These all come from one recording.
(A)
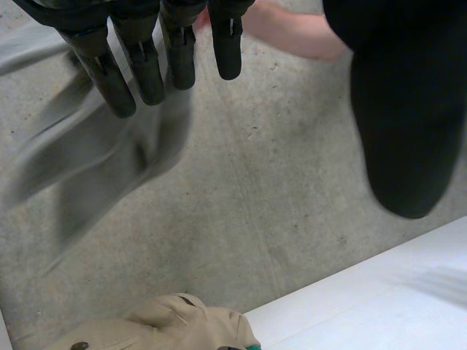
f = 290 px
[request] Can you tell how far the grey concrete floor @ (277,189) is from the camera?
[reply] Roughly 73 cm from the viewpoint.
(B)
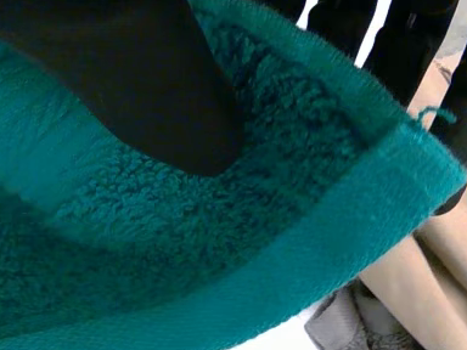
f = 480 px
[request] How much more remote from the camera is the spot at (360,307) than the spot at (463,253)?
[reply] That's about 5 cm.
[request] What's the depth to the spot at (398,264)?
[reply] About 20 cm.
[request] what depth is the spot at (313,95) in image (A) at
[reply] I'd say 78 cm.
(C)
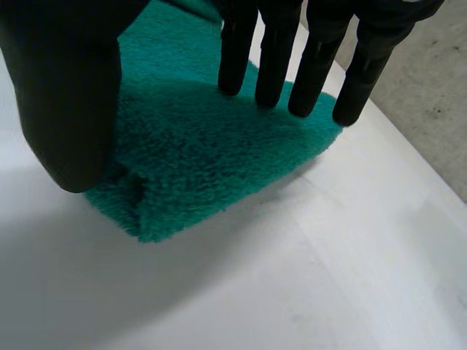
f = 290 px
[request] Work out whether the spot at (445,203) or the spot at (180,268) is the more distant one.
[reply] the spot at (445,203)
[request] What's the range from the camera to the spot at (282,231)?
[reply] Looks like 18 cm.
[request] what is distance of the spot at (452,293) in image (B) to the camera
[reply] Around 19 cm.
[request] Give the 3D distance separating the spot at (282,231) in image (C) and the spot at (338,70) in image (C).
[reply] Straight line: 56 cm.
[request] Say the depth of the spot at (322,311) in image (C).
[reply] It's about 16 cm away.
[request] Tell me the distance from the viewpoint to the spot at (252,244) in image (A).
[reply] Depth: 71 cm.
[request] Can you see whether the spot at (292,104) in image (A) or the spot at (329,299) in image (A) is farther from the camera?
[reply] The spot at (292,104) in image (A) is the farther one.
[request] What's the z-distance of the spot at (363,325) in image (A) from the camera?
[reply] 48 cm, roughly.
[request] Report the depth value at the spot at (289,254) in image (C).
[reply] 17 cm from the camera.
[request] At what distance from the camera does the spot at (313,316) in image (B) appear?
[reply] About 24 cm.
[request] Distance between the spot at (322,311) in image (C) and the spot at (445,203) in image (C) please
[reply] Straight line: 42 cm.
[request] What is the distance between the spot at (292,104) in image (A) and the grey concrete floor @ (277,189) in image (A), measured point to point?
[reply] It's about 23 cm.
